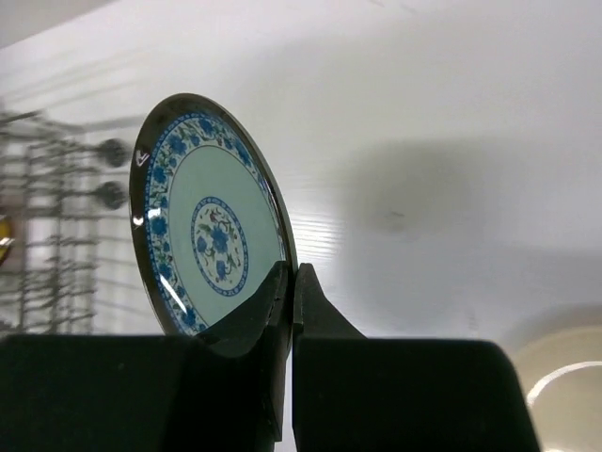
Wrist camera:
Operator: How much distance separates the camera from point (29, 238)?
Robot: Maybe 611 millimetres.
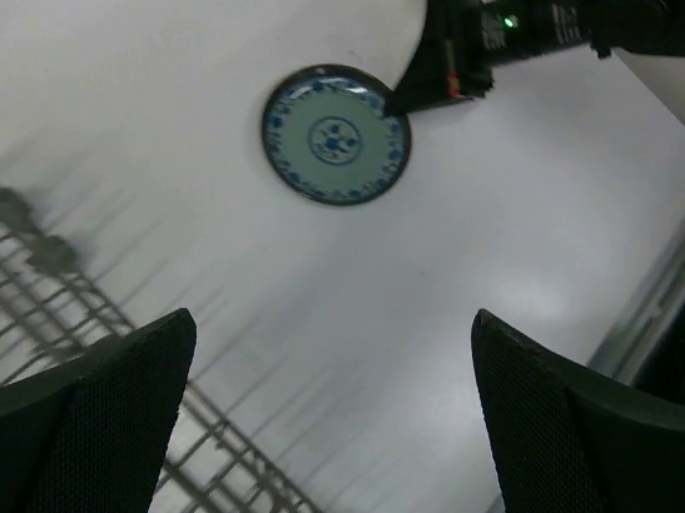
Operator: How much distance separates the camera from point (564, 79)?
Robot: Maybe 594 millimetres.
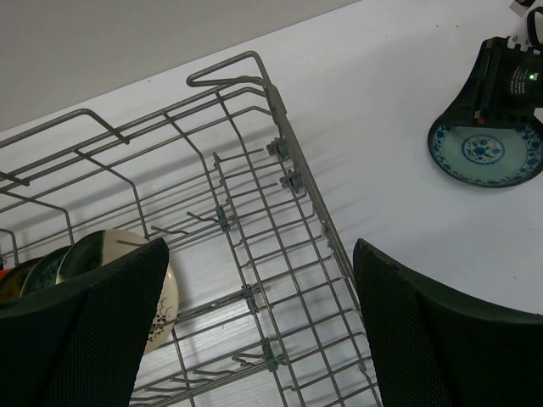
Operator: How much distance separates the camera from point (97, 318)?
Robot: Maybe 90 millimetres.
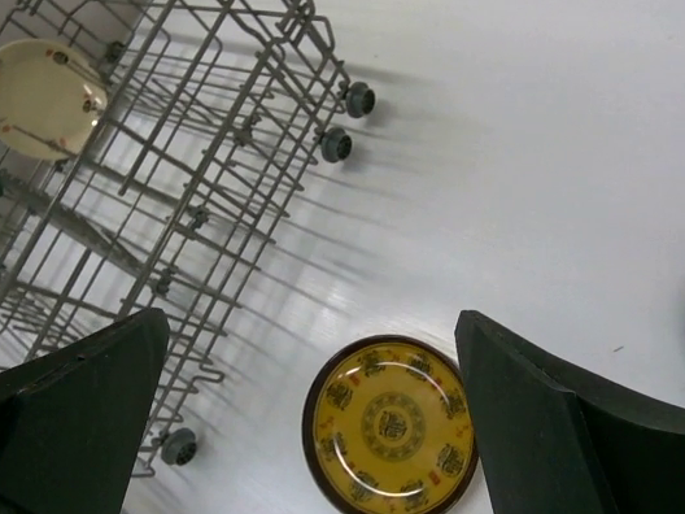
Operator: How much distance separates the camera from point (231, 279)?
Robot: Maybe 539 millimetres.
